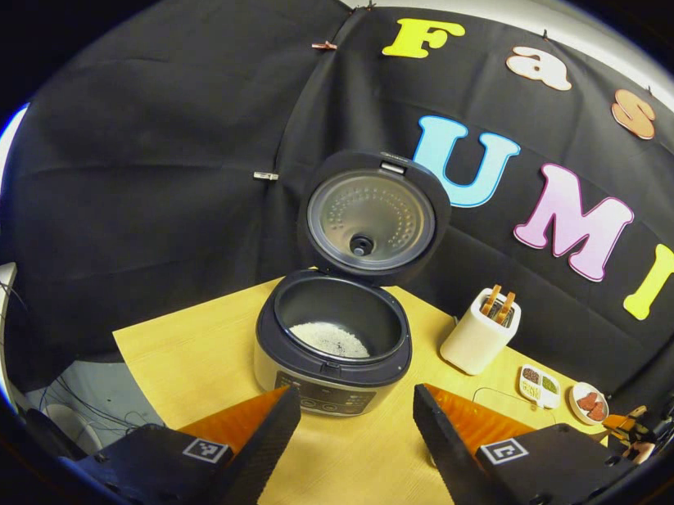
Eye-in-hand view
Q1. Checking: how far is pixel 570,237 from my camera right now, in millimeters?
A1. 540

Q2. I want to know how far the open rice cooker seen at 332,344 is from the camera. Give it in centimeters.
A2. 43.7

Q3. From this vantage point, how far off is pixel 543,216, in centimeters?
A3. 58.7

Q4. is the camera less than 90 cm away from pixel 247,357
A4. yes

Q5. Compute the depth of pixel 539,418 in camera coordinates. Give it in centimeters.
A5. 34.5

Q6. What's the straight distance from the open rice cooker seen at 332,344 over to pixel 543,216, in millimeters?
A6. 703

